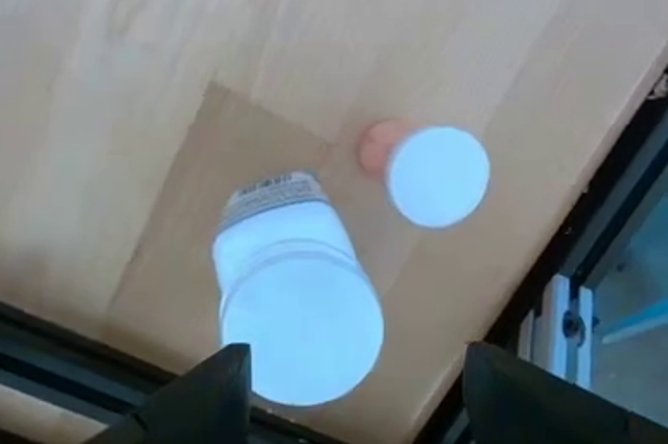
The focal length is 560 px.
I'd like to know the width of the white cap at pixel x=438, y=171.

1.0 inches

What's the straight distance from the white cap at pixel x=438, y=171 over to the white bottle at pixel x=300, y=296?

1.9 inches

